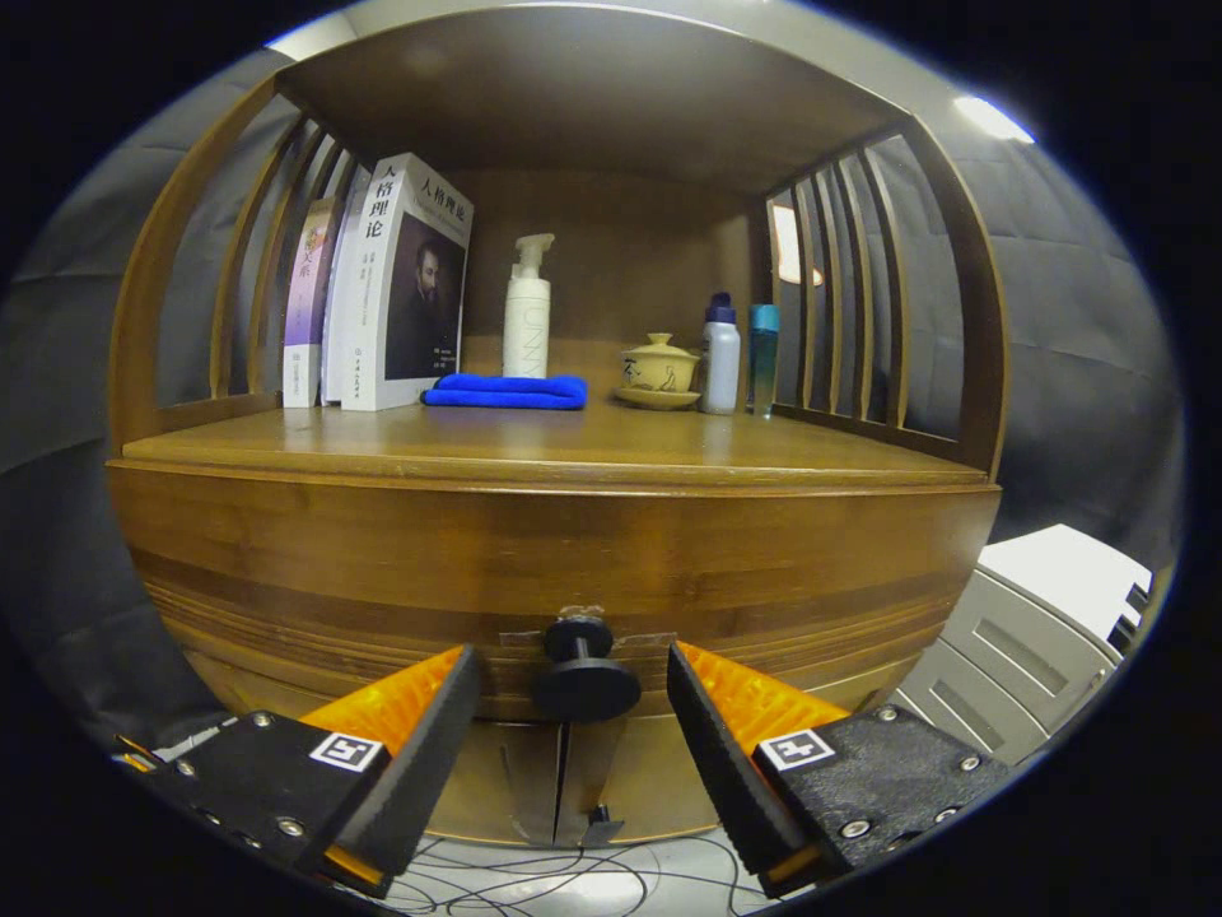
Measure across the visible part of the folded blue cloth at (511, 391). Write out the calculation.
Actual size ≈ 12.8 cm
Edge pixels: (428, 390), (586, 392)
Size in the image = √((586 - 428)² + (392 - 390)²) = 158 px
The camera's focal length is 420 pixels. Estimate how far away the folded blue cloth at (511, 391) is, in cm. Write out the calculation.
Distance = focal length × actual size / size in the image = 420 × 12.8 / 158 = 34.0 cm
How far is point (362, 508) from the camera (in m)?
0.131
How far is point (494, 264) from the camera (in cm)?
42.4
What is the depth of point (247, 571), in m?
0.133
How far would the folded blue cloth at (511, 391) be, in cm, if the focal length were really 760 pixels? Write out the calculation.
Distance = focal length × actual size / size in the image = 760 × 12.8 / 158 = 61.6 cm
